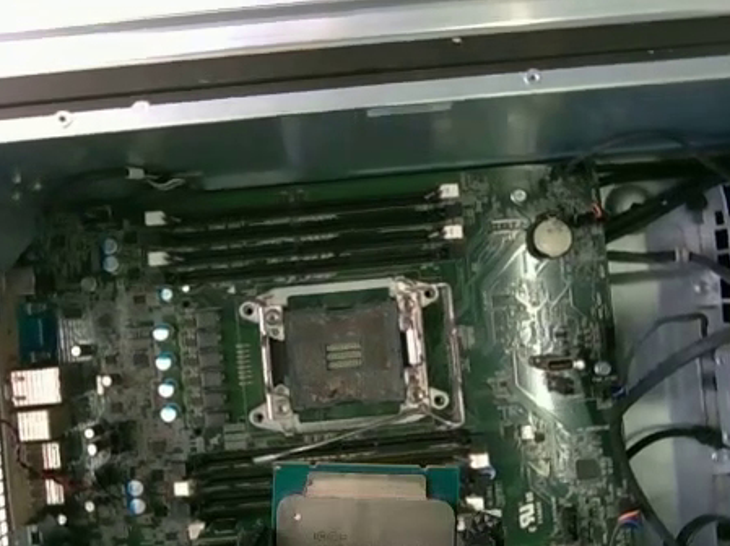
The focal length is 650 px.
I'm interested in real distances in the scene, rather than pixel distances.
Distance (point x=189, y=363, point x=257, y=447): 5.6 centimeters
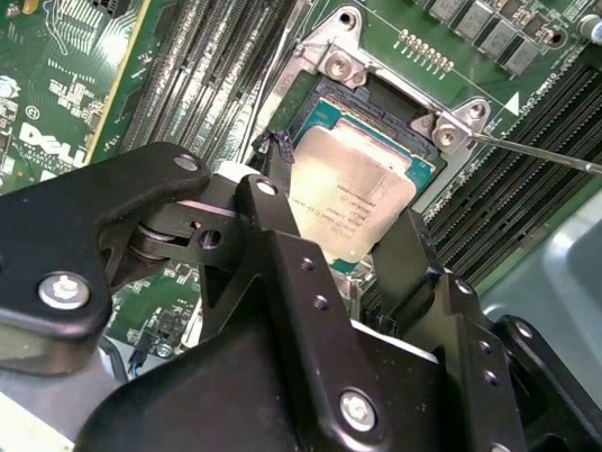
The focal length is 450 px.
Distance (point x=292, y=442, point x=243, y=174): 7.9 centimeters
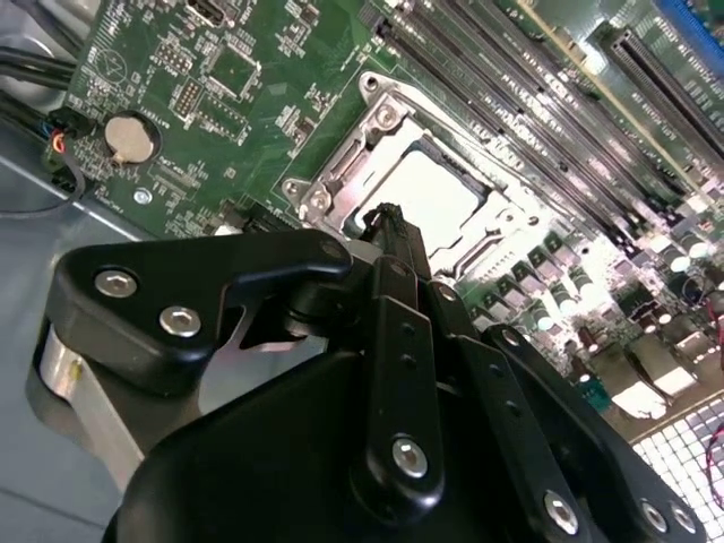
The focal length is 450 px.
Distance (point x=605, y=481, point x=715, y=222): 17.5 centimeters
